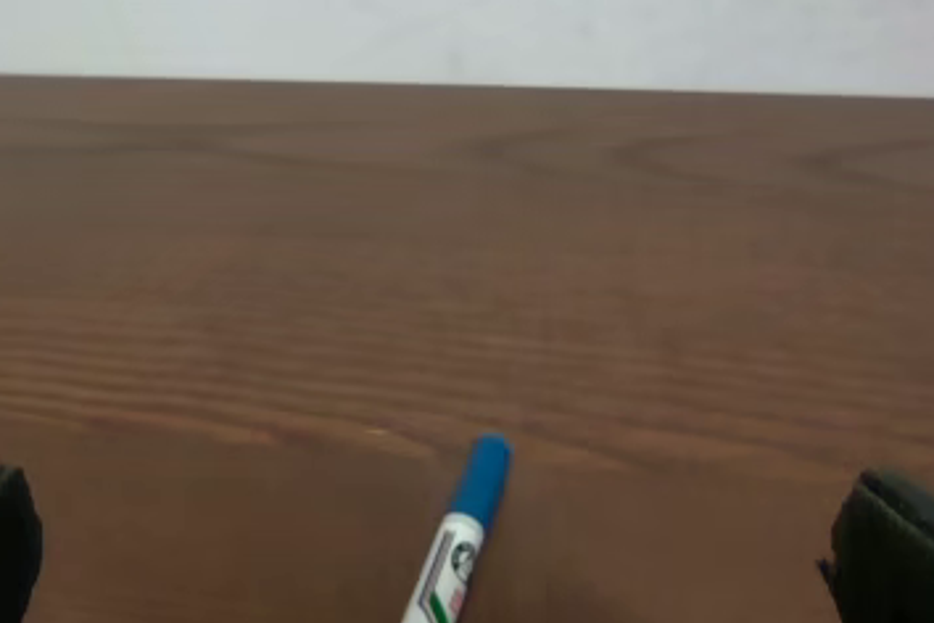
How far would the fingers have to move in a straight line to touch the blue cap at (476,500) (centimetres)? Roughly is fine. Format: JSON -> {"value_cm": 20}
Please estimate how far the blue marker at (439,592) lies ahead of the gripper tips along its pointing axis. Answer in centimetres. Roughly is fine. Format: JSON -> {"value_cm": 11}
